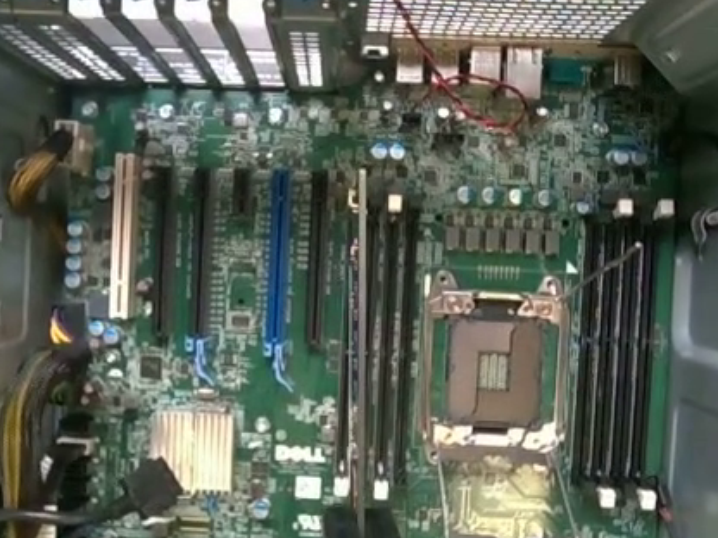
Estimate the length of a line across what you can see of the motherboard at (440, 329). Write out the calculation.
Actual size ≈ 30.6 cm
Edges: (86, 327), (666, 331)
Size in pixels = sqrt((666 - 86)^2 + (331 - 327)^2) = 580 px
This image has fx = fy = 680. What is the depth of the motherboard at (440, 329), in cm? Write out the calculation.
Distance from the camera = focal length * actual size / size in pixels = 680 * 30.6 / 580 = 35.9 cm
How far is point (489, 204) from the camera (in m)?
0.36
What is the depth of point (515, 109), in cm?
35.6
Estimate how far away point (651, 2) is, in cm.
26.7
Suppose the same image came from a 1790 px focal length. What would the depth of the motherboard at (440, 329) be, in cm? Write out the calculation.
Distance from the camera = focal length * actual size / size in pixels = 1790 * 30.6 / 580 = 94.4 cm
